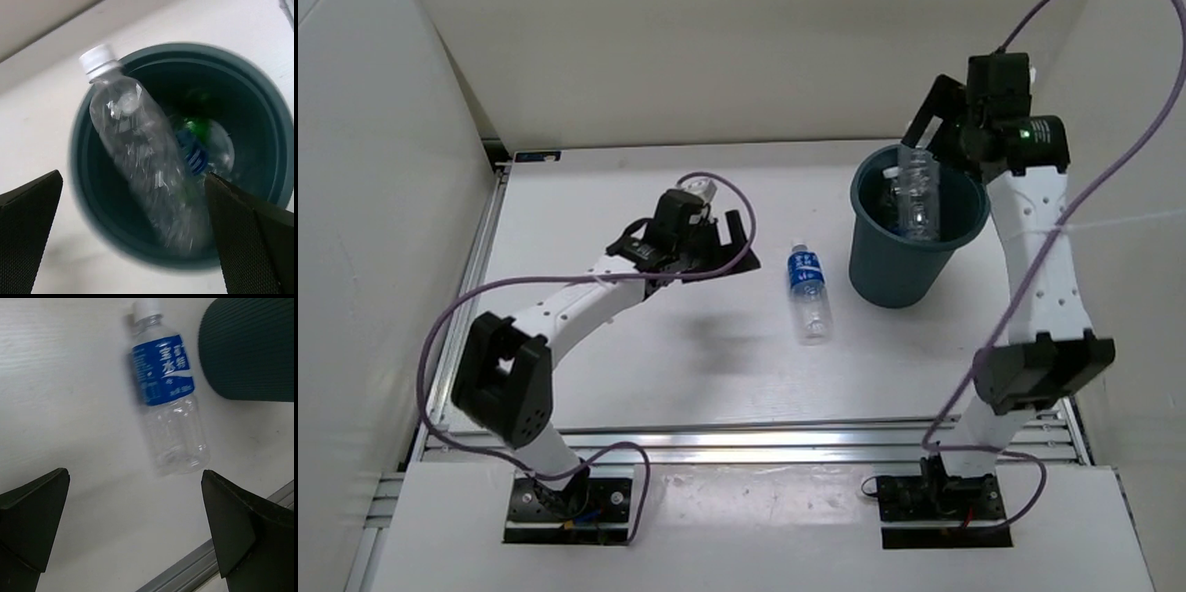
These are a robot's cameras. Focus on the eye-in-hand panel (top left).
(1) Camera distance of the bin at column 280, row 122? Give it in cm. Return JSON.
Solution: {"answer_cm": 21.1}
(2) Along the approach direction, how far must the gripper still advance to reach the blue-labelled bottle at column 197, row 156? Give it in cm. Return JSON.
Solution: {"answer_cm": 11.8}
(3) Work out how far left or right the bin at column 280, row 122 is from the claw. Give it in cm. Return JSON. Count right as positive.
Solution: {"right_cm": 12.8}
